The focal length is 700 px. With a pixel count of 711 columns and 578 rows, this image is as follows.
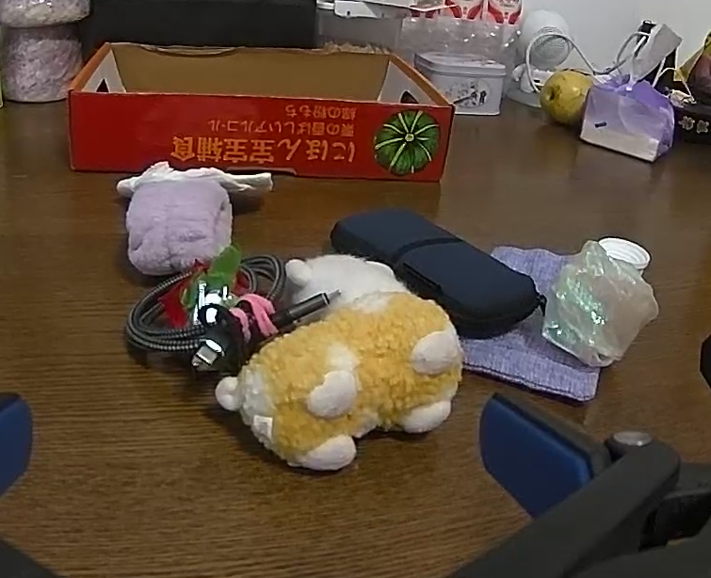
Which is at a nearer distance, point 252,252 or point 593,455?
point 593,455

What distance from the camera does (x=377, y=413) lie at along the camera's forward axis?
297 mm

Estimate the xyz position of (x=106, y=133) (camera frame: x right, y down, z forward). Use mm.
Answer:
(-202, -127, 539)

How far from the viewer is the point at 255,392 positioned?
0.933ft

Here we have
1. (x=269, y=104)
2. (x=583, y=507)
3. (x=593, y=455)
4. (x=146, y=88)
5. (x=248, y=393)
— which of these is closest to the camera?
(x=583, y=507)

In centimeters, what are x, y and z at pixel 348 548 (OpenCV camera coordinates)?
(0.0, 10.2, 26.3)

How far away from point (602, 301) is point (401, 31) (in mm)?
600

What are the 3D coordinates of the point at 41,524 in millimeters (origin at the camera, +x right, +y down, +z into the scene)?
(-120, 96, 246)

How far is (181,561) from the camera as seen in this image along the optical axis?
0.245 meters

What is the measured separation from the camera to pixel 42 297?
386 millimetres

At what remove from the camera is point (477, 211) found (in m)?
0.575

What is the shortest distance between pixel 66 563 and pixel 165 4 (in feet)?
2.115

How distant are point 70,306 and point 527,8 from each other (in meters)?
0.809

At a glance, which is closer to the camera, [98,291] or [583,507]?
[583,507]

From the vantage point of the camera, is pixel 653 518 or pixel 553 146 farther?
pixel 553 146

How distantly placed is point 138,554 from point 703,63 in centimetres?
105.3

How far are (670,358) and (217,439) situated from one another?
276 mm

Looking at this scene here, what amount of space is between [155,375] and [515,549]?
290 mm

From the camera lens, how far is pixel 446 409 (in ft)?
1.022

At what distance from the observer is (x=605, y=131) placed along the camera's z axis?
782mm

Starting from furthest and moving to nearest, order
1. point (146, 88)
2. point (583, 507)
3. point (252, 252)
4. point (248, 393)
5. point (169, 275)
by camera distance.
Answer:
1. point (146, 88)
2. point (252, 252)
3. point (169, 275)
4. point (248, 393)
5. point (583, 507)

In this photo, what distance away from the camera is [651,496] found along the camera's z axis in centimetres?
8.7

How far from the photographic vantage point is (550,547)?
0.247 ft
